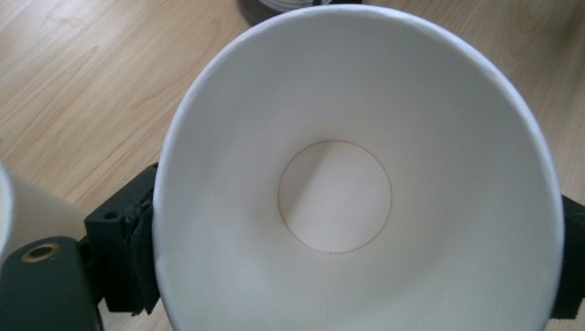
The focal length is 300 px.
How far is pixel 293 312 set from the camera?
90mm

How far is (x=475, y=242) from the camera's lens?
78 millimetres

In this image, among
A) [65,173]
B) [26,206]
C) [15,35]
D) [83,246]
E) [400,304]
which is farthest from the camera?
[15,35]

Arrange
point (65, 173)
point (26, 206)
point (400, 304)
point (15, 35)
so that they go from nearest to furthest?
point (400, 304) → point (26, 206) → point (65, 173) → point (15, 35)

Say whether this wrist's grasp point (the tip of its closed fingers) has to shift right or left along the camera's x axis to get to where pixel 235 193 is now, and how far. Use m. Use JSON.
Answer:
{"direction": "left", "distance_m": 0.029}

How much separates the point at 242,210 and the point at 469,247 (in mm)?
69

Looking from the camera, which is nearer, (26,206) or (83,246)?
(83,246)

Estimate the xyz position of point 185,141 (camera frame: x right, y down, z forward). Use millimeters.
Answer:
(-26, -6, 73)

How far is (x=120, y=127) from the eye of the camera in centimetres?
20.9

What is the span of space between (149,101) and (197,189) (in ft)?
0.542

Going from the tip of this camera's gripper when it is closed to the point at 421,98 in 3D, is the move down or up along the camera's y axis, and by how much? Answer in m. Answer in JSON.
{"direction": "up", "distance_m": 0.025}

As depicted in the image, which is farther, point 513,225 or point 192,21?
point 192,21

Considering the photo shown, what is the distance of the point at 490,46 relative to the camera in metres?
0.256

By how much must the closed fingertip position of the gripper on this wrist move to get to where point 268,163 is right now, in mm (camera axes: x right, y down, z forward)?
(-20, -7, 7)

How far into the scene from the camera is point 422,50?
0.072 m

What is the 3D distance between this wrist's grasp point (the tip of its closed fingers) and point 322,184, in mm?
28

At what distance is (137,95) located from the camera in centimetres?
21.8

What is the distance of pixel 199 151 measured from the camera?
7.9 centimetres

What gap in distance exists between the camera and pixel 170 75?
0.739 ft

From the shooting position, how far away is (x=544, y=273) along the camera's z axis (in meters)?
0.061

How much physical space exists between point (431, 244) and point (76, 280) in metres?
0.091

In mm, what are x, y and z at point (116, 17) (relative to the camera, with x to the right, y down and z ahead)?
(-140, -119, 238)

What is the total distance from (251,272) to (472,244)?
64 mm

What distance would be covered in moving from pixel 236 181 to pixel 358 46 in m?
0.055

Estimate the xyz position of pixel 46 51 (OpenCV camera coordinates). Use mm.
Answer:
(-185, -86, 224)

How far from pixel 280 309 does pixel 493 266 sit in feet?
0.189

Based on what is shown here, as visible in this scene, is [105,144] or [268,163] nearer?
[268,163]
